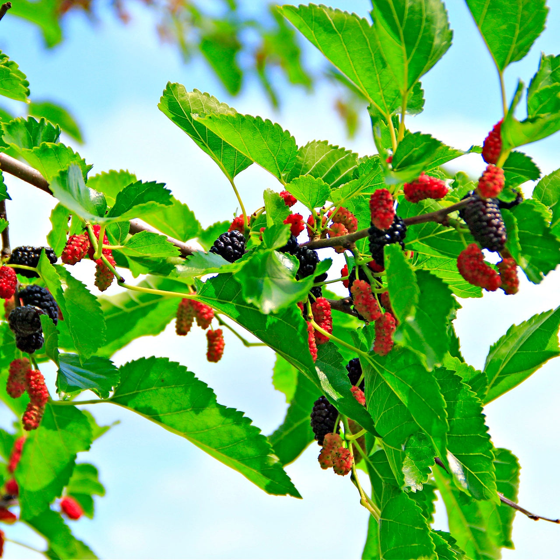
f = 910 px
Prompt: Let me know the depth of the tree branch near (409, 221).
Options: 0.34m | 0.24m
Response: 0.34m

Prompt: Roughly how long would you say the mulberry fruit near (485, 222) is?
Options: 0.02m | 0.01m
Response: 0.02m

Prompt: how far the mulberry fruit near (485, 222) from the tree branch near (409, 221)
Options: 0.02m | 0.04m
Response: 0.04m

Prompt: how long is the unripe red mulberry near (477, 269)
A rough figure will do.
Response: 0.02m.

